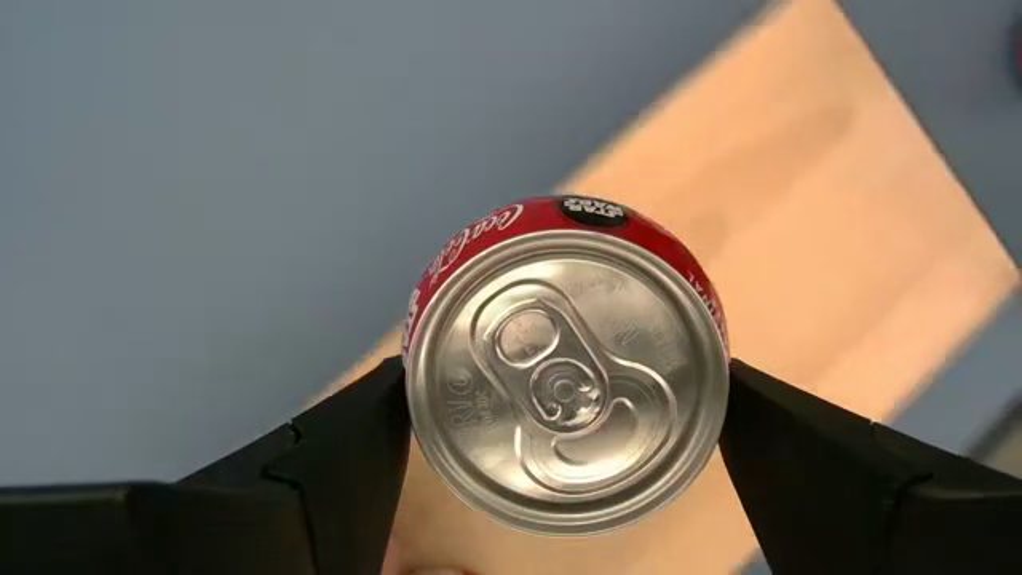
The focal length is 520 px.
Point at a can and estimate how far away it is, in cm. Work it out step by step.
Position in the image: (566, 341)
Opposite edges: (565, 197), (565, 534)
Span in the image = 534 - 197 = 337 px
Physical span ≈ 6.2 cm
Depth = focal length × physical span / span in the image = 520 × 6.2 / 337 = 9.6 cm
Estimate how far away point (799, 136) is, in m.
0.257
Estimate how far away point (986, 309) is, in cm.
27.8
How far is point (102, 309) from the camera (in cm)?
24.3
